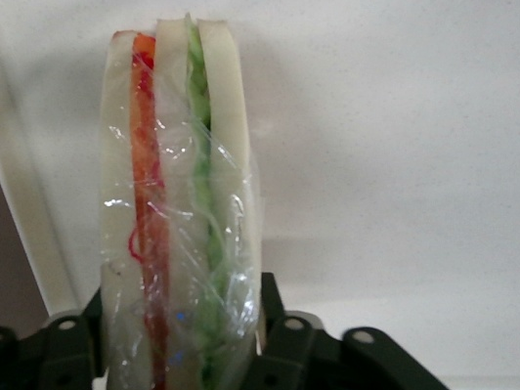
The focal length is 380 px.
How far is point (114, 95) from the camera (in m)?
0.13
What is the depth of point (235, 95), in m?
0.13
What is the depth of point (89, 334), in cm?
11.3
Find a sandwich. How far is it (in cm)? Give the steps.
Location: (181, 230)
Edges: (100, 207), (258, 205)
Size in the image = sqrt((258 - 100)**2 + (207 - 205)**2) = 158 px
Real size ~ 4.9 cm
Distance from the camera = focal length * real size / size in the image = 380 * 4.9 / 158 = 11.8 cm
